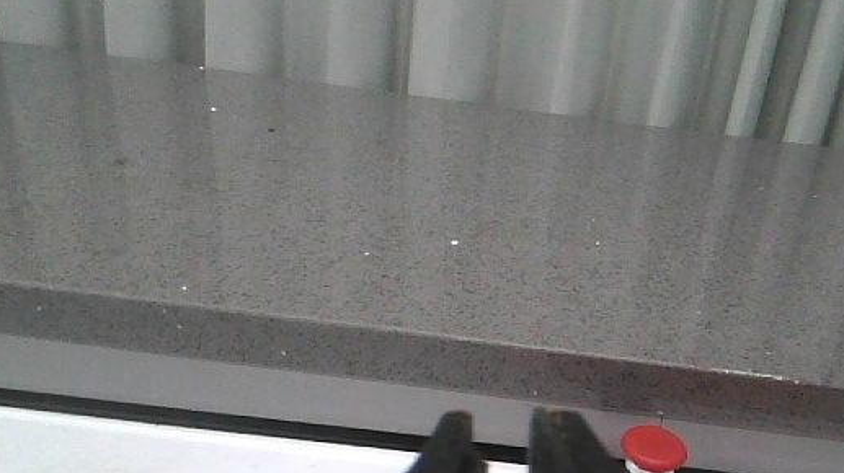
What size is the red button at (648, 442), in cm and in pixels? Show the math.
Actual size ≈ 3.6 cm
Endpoints: (633, 427), (675, 469)
Size in the image = √((675 - 633)² + (469 - 427)²) = 59 px
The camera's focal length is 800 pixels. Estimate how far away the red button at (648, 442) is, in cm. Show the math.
Distance from the camera = focal length × actual size / size in the image = 800 × 3.6 / 59 = 48.8 cm
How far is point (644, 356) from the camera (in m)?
0.523
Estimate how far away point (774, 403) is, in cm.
52.7
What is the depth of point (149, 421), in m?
0.556
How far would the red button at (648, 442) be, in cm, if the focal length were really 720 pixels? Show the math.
Distance from the camera = focal length × actual size / size in the image = 720 × 3.6 / 59 = 43.9 cm
